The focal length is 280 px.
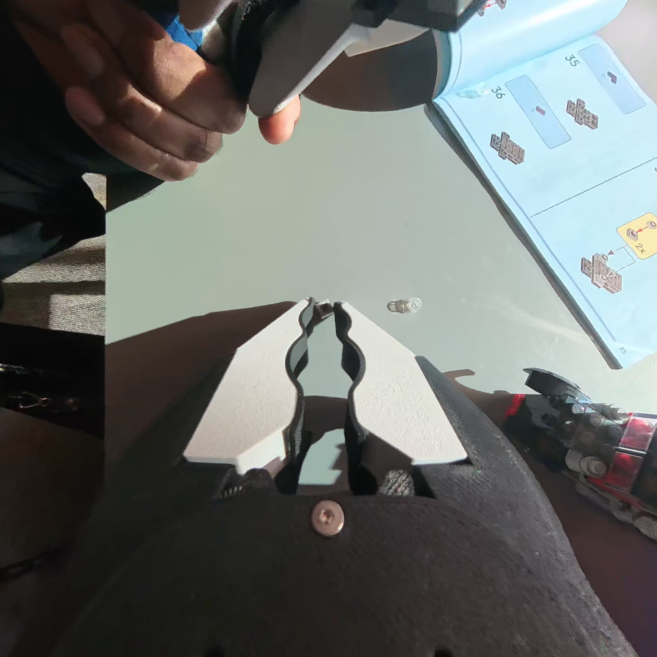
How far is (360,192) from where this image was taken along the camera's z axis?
172mm

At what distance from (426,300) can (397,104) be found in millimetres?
138

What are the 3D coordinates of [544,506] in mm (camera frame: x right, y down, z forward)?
(45, 37, 57)

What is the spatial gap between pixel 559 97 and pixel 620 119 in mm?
41

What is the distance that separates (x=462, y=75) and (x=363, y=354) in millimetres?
192

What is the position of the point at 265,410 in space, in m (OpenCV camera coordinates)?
(-0.017, 0.022, 0.075)

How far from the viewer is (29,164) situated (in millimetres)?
154

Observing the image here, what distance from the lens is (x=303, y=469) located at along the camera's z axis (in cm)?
13.9

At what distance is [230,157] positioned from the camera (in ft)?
0.586

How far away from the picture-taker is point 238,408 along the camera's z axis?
0.076m

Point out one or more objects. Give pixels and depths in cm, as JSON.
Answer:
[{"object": "open instruction booklet", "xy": [568, 160], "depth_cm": 17.3}, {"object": "lego model", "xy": [604, 448], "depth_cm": 10.8}, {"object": "table", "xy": [284, 231], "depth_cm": 16.7}]

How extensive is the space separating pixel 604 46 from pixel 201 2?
0.891ft

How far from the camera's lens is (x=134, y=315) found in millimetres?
157

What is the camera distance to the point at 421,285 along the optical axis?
0.521ft

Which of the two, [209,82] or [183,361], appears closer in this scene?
[209,82]

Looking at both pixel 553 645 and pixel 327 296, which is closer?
pixel 553 645

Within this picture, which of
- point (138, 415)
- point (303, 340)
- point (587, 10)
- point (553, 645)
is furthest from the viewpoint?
point (587, 10)

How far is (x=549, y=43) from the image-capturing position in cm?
17.8
